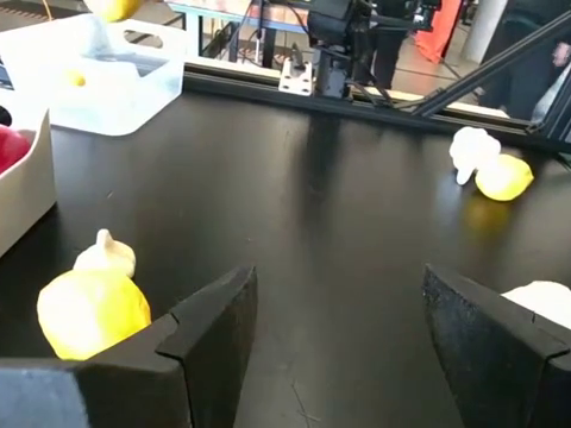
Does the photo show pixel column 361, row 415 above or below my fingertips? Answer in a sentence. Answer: In the photo, pixel column 361, row 415 is below the fingertips.
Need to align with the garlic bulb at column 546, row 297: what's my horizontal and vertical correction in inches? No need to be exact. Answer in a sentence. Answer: The move is 6in to the right and 4in down.
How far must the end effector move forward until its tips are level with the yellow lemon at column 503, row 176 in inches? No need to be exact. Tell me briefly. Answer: Something like 13in.
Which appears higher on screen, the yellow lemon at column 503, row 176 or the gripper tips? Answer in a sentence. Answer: In the photo, the yellow lemon at column 503, row 176 appears higher than the gripper tips.
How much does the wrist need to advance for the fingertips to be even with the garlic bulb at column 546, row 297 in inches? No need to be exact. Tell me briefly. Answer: About 5in.
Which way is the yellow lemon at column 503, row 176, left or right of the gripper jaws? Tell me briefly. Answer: Going by the photo, right.
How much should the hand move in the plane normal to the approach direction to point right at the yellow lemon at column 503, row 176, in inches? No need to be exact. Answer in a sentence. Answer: In gripper coordinates, pointing the fingers straight at the yellow lemon at column 503, row 176 calls for a shift of 8in to the right and 2in down.
